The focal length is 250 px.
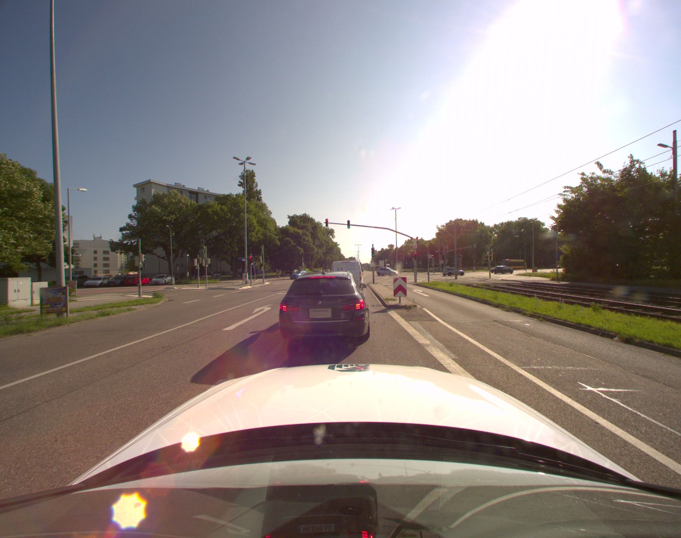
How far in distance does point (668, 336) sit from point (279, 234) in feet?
185

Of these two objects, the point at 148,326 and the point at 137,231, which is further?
the point at 137,231

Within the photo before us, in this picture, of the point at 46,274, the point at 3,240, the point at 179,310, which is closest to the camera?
the point at 179,310

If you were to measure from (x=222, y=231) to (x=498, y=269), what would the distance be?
188 ft

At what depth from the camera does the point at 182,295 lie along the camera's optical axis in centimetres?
1930

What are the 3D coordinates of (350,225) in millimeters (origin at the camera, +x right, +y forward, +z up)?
(561, 27066, 4420)

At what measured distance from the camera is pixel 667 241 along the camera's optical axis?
62.3 ft

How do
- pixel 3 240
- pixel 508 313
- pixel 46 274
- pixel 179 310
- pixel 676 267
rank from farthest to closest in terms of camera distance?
pixel 46 274 > pixel 676 267 > pixel 3 240 > pixel 179 310 > pixel 508 313

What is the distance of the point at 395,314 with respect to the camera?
8218 millimetres

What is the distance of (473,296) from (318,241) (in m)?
55.9

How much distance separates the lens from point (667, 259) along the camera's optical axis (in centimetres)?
1895

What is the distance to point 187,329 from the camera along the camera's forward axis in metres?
7.04

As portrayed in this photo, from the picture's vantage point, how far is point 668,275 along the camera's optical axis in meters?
18.8

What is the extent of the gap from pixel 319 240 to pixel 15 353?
61041 mm

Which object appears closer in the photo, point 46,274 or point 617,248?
point 617,248

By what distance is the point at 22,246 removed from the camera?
19.2 m

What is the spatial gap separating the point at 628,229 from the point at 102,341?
3259cm

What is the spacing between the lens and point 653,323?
6458 mm

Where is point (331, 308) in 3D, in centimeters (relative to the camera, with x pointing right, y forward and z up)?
(-25, 476, -75)

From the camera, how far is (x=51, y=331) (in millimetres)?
7572

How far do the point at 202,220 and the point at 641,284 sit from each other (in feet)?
215

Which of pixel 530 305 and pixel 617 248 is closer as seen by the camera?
pixel 530 305

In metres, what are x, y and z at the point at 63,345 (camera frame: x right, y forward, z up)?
(-6.51, 5.89, -1.79)
